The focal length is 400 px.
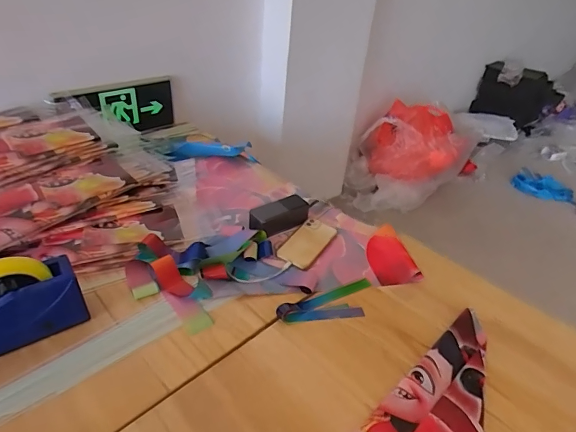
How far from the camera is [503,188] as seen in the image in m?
2.108

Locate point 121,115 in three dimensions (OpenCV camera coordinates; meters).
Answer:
(-0.458, -0.277, 1.092)

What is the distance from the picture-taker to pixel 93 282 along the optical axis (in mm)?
699

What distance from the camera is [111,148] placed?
2.894 ft

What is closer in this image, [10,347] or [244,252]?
[10,347]

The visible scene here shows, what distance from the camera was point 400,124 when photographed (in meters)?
1.858

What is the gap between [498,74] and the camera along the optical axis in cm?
246.5

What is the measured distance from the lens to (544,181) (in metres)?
2.124

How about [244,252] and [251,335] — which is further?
[244,252]

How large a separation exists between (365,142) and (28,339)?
1622mm

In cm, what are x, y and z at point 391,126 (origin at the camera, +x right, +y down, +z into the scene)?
(47.4, -40.7, 183.6)

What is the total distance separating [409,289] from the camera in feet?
2.470

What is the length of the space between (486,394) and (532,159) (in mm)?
2227

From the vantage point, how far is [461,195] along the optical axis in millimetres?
1972

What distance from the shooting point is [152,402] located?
0.541 m

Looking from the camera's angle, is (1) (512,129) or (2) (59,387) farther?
(1) (512,129)

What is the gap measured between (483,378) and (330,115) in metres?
1.380

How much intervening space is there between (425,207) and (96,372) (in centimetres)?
154.2

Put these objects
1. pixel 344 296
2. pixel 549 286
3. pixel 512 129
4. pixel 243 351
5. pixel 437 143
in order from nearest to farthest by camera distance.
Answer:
pixel 243 351, pixel 344 296, pixel 549 286, pixel 437 143, pixel 512 129

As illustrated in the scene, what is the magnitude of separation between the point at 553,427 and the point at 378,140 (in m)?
1.405

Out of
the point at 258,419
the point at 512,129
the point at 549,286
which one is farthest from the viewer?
the point at 512,129

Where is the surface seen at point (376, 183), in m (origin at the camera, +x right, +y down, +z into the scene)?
(0.427, -0.157, 1.947)

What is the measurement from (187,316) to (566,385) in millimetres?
593
